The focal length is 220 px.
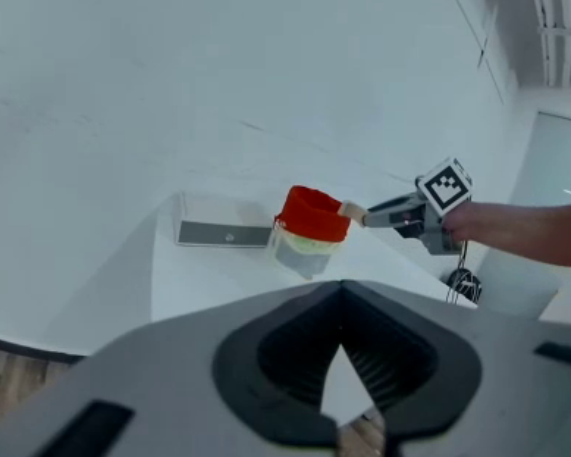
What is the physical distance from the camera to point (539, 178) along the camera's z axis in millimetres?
1275

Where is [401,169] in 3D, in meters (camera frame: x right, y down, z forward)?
(0.538, -0.262, 0.910)

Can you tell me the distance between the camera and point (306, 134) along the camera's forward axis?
2.147ft

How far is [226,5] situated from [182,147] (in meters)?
0.382

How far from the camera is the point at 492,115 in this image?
1.100 meters

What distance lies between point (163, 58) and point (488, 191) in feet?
8.489

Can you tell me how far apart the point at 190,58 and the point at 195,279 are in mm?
501

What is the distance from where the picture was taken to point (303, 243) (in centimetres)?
52.2

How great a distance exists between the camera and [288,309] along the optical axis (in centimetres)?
9.1

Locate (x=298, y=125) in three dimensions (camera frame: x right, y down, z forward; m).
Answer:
(0.031, -0.312, 0.631)

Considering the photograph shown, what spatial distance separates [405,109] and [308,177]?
1.759 ft

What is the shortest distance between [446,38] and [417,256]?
1.380 meters

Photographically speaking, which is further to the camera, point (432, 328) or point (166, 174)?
point (166, 174)

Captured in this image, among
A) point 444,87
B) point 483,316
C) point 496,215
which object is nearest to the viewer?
point 483,316

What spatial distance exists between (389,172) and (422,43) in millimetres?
617

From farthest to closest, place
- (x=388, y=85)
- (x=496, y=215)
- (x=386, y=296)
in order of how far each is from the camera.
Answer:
(x=388, y=85) > (x=496, y=215) > (x=386, y=296)

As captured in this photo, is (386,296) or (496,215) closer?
(386,296)

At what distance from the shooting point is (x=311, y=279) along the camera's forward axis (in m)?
0.567

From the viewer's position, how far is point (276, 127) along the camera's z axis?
609mm

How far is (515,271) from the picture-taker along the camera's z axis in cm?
156.3

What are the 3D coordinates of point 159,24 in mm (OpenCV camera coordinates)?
(-329, -439, 365)

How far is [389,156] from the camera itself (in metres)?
0.841

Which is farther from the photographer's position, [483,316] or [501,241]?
[501,241]
